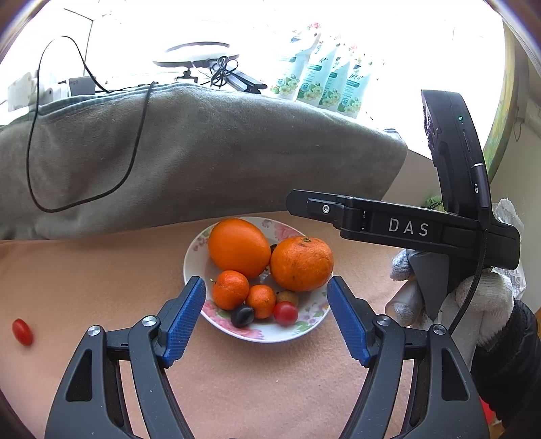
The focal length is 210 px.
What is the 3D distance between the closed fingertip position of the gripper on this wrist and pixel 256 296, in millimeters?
76

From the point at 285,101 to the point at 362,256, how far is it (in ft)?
0.90

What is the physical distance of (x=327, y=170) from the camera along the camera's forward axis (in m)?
0.33

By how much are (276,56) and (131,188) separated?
0.41 m

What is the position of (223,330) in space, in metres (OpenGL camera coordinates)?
(-0.039, -0.095, -0.167)

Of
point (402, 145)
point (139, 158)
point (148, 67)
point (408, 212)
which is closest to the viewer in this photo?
point (408, 212)

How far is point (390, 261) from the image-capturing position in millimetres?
333

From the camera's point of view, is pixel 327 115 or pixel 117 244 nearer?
pixel 117 244

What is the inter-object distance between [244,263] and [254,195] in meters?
0.12

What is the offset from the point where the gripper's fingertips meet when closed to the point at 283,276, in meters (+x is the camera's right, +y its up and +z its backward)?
(0.017, -0.019, -0.081)

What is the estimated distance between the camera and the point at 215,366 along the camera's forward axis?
162 mm

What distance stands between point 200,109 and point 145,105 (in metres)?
0.06

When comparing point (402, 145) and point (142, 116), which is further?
point (402, 145)

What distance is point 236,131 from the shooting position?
0.710 feet

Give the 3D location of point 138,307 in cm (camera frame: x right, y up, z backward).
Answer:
(-14.2, -9.1, -18.3)

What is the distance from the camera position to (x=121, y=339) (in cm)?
6.0

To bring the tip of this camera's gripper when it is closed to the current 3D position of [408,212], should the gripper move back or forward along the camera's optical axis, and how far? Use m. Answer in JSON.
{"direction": "back", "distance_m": 0.049}

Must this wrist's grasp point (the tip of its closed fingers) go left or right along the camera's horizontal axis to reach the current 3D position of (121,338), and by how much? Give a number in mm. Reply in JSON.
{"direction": "left", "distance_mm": 60}

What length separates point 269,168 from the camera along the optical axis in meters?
0.27

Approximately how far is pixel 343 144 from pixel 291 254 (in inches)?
8.07

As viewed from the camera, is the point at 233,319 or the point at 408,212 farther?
the point at 233,319

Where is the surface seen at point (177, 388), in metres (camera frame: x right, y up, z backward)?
(-0.083, -0.151, -0.133)

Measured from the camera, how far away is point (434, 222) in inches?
2.94

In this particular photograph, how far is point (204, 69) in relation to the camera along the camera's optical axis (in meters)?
0.32

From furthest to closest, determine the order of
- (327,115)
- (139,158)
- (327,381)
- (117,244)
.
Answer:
1. (327,115)
2. (117,244)
3. (139,158)
4. (327,381)

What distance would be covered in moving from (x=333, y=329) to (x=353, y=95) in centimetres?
52.3

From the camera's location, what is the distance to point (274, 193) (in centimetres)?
31.3
